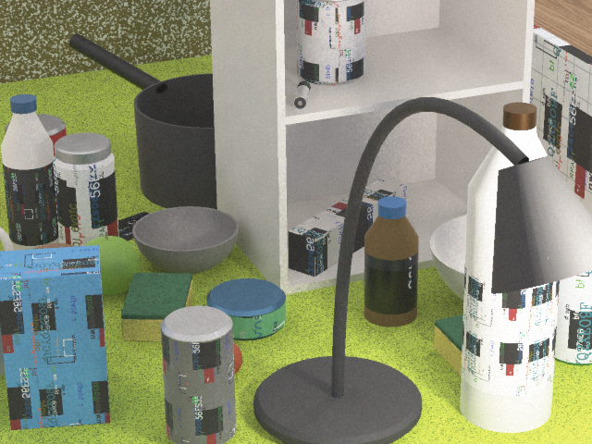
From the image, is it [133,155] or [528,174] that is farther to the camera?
[133,155]

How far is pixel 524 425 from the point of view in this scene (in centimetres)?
153.2

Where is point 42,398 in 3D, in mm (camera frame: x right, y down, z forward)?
(-241, 167, 1536)

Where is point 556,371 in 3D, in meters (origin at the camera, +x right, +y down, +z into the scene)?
(0.263, 0.151, 1.638)

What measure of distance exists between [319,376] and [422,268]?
0.299 m

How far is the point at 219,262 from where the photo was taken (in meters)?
1.840

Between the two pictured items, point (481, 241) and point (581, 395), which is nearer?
point (481, 241)

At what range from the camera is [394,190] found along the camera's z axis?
1.917 m

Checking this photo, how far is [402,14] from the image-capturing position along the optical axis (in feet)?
6.430

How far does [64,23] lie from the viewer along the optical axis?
2443mm

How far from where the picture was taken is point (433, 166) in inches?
81.14

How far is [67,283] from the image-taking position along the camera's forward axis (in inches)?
58.67

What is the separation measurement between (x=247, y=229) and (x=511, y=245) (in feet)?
2.221

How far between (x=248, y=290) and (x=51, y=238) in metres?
0.291

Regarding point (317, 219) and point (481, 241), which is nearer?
point (481, 241)

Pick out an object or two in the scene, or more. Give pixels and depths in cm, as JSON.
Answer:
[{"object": "can", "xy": [199, 376], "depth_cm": 147.3}]

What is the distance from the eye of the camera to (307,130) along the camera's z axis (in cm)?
197.3

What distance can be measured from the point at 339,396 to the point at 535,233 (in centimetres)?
40.1
